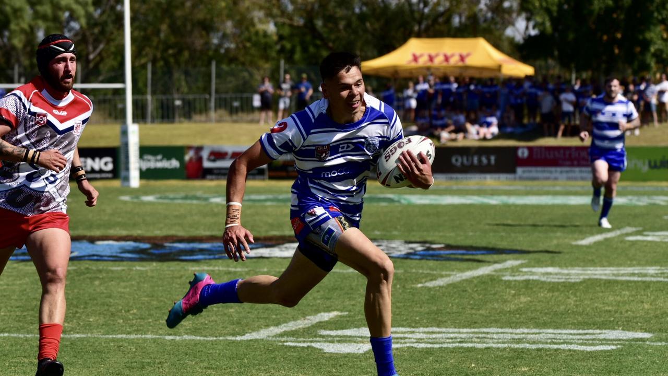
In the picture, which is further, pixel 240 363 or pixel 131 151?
pixel 131 151

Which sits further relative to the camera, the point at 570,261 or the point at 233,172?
the point at 570,261

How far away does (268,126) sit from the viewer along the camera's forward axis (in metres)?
39.7

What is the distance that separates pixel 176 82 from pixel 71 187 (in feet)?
35.4

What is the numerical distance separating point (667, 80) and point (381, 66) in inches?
385

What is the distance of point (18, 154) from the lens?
6.15 m

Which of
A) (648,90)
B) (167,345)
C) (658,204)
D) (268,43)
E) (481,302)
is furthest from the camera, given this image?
(268,43)

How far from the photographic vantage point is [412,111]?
38.0m

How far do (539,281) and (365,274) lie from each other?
4.86m

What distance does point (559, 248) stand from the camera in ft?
44.3

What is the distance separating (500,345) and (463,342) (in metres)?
0.27

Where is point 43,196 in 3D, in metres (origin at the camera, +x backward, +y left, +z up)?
(-6.41, 1.82, -0.05)

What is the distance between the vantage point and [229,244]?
5.84m

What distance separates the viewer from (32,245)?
6.30 metres

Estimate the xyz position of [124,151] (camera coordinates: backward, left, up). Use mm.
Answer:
(-26719, 5452, 946)

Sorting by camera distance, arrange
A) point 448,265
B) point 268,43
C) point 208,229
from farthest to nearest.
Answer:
point 268,43 > point 208,229 > point 448,265

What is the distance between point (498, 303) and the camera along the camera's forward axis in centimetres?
903

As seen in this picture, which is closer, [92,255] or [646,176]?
[92,255]

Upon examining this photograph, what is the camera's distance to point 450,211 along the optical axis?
19797 millimetres

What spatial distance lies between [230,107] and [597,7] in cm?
1464

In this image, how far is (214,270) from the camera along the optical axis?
38.0ft

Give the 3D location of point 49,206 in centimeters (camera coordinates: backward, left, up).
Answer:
(-643, 178, -11)

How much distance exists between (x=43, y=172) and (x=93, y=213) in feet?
43.9
